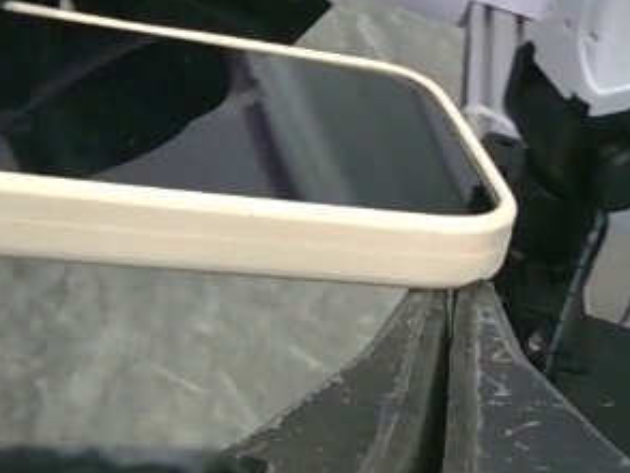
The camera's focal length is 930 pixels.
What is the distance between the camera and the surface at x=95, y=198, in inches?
~4.9 in
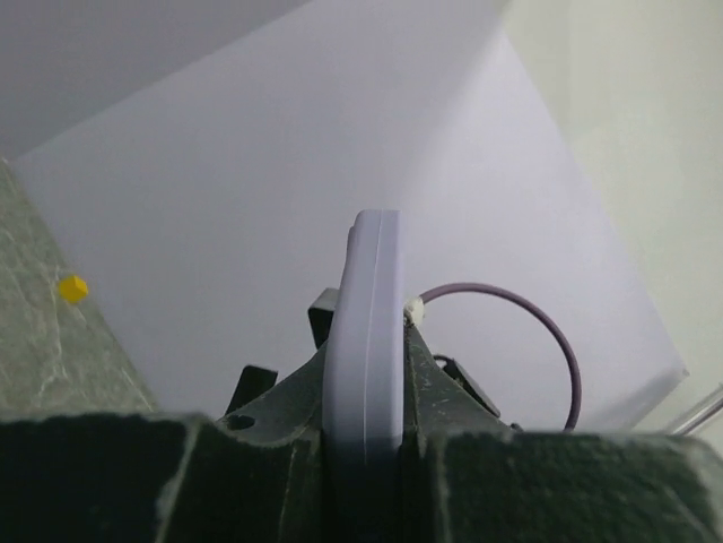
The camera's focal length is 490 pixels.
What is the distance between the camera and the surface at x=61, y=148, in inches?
~33.3 in
